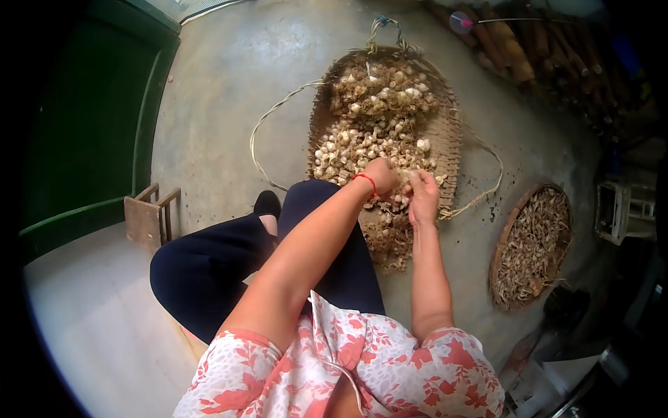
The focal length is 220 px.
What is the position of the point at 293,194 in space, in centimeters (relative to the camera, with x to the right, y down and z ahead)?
(-9.8, -2.4, 40.0)

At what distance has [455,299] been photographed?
28.89 inches

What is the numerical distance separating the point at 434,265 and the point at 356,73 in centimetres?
47.5

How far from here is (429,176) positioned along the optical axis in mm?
442

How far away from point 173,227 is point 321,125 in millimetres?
717

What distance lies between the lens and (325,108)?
1.748ft

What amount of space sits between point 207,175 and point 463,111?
90.5 cm

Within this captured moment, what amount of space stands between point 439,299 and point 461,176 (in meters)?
0.422

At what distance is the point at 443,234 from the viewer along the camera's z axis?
0.667 m

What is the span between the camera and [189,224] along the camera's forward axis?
0.661m

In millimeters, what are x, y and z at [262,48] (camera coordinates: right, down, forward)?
(-282, -539, 543)

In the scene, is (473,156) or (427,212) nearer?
(427,212)

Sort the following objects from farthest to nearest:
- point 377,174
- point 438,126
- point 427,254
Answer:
point 438,126 > point 427,254 > point 377,174

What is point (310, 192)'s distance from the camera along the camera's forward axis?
0.400 metres

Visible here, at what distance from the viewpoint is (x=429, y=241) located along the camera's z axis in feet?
1.322

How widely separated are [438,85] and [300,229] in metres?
0.524

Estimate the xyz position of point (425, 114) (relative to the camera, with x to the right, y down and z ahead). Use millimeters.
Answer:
(236, -270, 558)

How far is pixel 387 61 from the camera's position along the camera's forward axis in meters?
0.455

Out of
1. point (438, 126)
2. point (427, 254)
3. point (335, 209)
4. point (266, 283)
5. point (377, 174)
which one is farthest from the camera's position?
point (438, 126)

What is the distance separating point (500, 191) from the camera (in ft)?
2.059

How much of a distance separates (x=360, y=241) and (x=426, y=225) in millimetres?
138

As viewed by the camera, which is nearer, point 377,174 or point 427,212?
point 377,174
